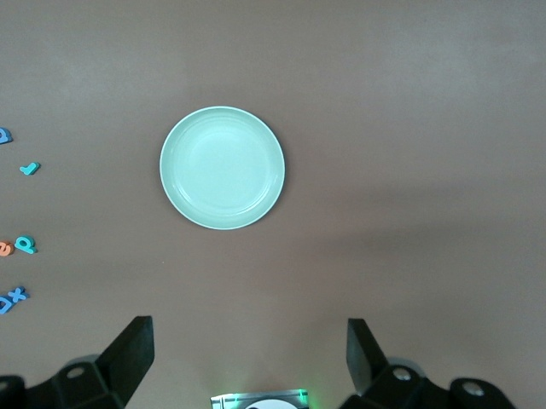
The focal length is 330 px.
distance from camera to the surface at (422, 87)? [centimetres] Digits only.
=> 53.6
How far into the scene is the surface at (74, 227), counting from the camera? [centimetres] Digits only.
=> 56.4
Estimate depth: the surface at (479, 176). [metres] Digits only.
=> 0.578
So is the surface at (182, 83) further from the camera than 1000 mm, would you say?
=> No.
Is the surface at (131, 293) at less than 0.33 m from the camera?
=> No.
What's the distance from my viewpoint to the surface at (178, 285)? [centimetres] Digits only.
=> 60.0
